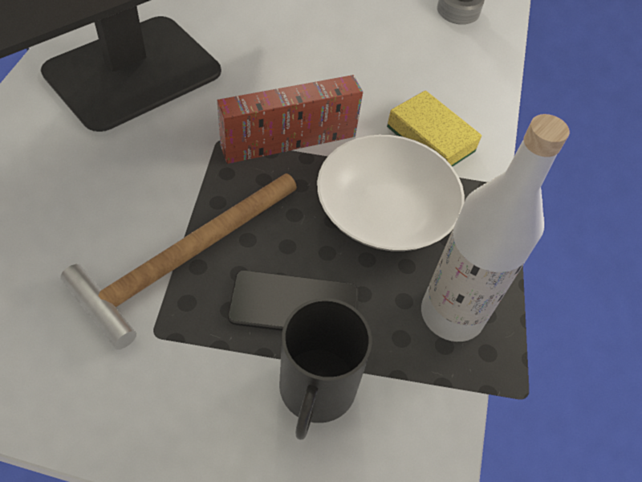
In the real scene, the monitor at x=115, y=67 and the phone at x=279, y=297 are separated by 44.3 centimetres, point to point.
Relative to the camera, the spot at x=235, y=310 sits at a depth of 70.2 centimetres.
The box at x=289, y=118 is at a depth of 80.5 centimetres.
